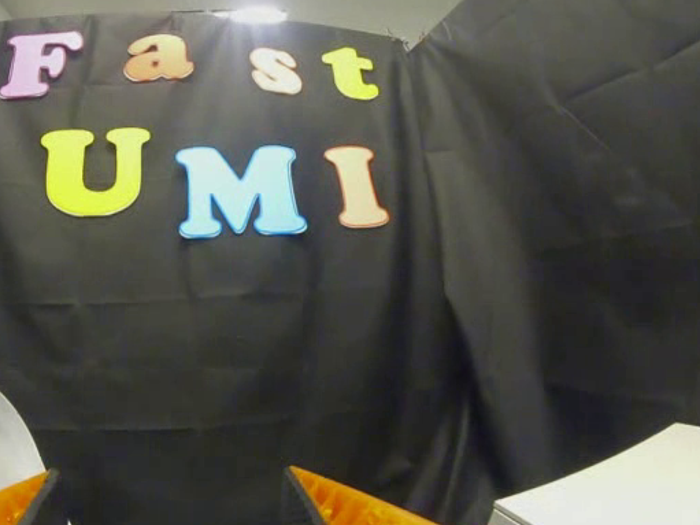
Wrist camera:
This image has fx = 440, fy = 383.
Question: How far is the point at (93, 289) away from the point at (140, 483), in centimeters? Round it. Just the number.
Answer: 65

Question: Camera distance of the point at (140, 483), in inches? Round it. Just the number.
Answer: 38

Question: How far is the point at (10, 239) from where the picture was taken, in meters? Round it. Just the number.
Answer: 0.91

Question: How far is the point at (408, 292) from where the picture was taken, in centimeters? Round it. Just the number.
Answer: 136

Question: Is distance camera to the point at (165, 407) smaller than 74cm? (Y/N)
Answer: N

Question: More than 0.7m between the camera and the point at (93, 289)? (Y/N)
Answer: Y

